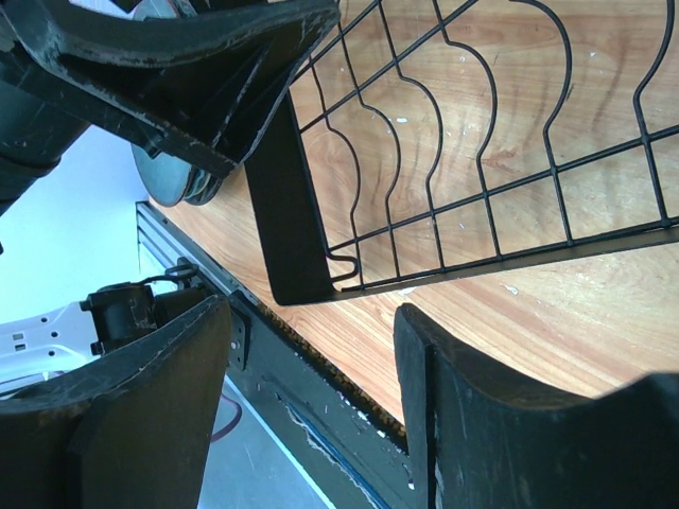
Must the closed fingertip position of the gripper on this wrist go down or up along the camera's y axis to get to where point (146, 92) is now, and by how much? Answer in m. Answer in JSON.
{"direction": "up", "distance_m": 0.070}

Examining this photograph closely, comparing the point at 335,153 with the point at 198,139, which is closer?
the point at 198,139

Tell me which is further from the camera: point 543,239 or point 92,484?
point 543,239

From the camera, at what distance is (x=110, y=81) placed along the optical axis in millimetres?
133

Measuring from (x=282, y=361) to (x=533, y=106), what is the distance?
13.18 inches

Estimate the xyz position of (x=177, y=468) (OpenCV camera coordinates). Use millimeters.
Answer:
(-35, 47, 98)

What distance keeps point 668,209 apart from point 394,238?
15.9 cm

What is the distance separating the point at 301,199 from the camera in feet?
1.103

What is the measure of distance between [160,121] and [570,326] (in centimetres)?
20.7

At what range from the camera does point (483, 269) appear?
0.862ft

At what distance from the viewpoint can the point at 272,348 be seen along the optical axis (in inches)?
18.70

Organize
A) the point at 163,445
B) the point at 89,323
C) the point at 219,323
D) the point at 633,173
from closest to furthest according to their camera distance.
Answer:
1. the point at 163,445
2. the point at 219,323
3. the point at 633,173
4. the point at 89,323

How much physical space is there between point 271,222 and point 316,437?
225 millimetres

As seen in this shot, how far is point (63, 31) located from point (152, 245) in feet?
2.238

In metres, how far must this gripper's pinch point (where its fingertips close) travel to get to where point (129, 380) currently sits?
0.075

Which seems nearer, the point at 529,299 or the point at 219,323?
the point at 219,323

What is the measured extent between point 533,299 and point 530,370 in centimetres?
4.0

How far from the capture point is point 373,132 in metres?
0.313

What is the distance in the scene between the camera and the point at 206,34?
0.489ft

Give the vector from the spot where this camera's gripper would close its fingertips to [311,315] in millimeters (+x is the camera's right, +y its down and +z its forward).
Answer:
(-16, 37, 259)

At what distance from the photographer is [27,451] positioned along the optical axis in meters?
0.050

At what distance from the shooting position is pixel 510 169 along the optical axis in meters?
0.240

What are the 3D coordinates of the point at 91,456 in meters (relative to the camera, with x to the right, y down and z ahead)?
(-0.035, 0.028, 0.063)

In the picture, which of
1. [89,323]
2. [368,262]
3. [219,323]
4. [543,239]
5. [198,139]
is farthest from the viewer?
[89,323]

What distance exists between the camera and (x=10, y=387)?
41.6cm

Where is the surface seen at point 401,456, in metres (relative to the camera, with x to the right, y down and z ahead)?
(0.047, 0.153, 0.345)

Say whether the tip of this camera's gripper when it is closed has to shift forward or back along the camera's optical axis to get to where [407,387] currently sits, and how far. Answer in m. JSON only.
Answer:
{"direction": "back", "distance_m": 0.031}
